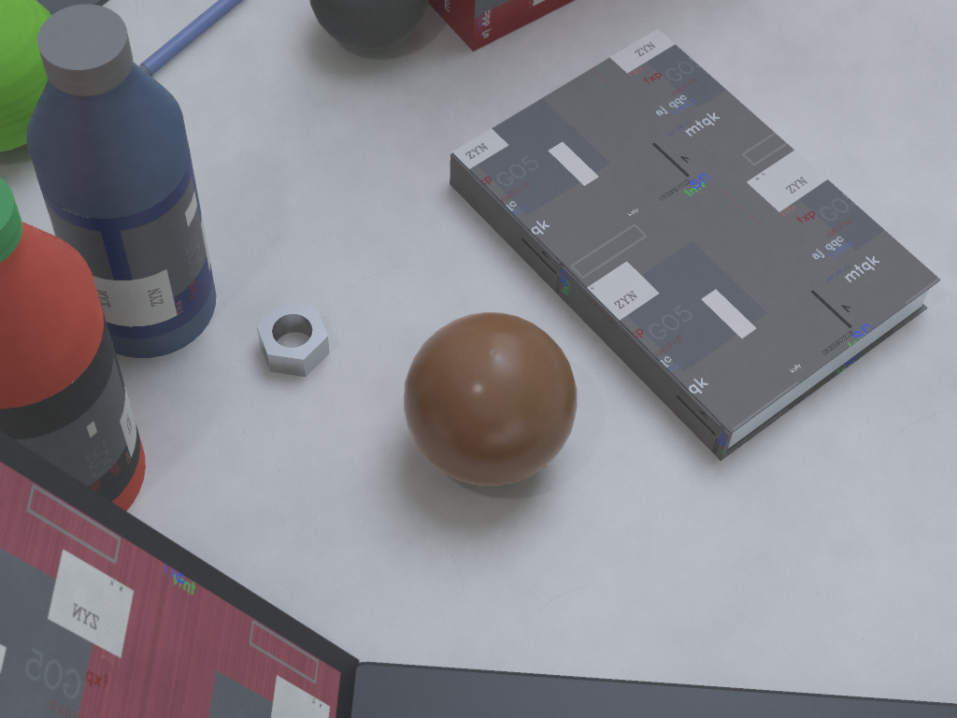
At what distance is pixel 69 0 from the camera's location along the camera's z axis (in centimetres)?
77.2

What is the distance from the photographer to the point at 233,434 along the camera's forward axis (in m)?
0.655

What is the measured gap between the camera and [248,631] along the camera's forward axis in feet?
1.776

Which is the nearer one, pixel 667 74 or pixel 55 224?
pixel 55 224

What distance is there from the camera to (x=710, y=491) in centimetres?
64.8

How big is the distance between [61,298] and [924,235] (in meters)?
0.383

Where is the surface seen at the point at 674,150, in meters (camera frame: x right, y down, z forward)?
(0.085, -0.091, 0.712)

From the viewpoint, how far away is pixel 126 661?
48.7 centimetres

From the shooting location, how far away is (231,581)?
54.0 cm

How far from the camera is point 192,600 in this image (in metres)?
0.520

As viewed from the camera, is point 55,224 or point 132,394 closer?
point 55,224

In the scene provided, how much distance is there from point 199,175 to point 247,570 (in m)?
0.194

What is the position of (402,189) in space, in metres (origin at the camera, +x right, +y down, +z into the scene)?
(-0.034, -0.075, 0.723)

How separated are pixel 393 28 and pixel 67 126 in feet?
0.687

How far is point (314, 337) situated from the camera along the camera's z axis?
66.5cm

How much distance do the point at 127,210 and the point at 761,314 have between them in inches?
10.08
